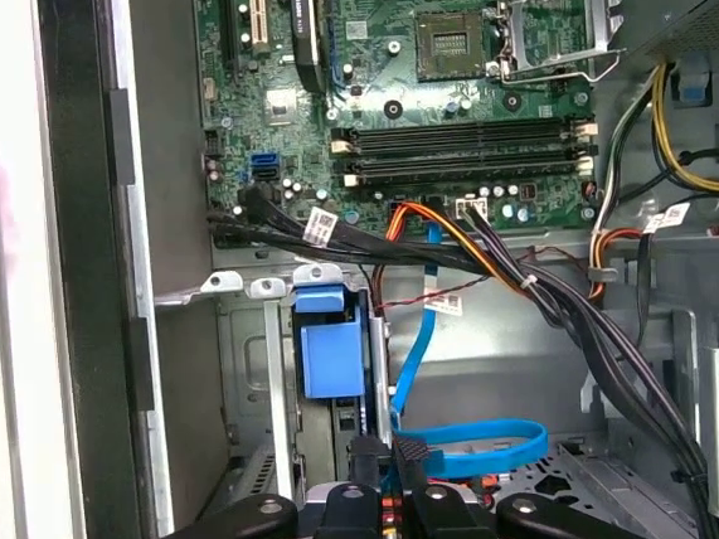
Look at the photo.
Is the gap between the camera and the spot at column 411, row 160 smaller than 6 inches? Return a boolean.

False

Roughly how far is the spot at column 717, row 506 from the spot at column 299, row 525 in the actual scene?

6.3 inches.

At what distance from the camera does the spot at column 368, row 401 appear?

7.4 inches.

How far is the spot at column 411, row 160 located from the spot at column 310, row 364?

6.7 inches.

